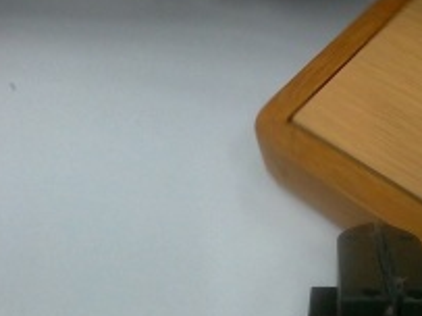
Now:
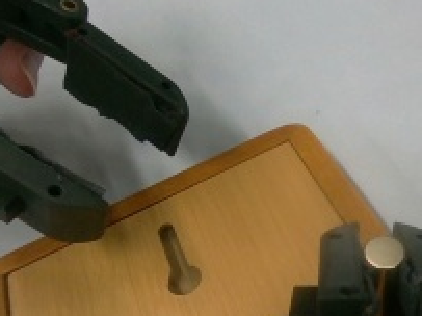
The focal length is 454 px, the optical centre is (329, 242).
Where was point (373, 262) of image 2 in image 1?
moved
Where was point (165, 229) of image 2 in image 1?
moved
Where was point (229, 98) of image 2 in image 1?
out of view
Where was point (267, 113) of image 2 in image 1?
out of view
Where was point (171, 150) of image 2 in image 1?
out of view
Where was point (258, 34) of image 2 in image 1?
out of view
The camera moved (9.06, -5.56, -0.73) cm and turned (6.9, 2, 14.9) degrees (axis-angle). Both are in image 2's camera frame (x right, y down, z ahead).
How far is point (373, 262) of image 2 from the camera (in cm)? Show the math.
In image 1: it moved, so can't triangulate
Depth ≈ 8.2 cm
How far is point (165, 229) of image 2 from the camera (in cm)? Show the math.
In image 1: it moved, so can't triangulate
Depth ≈ 14.8 cm
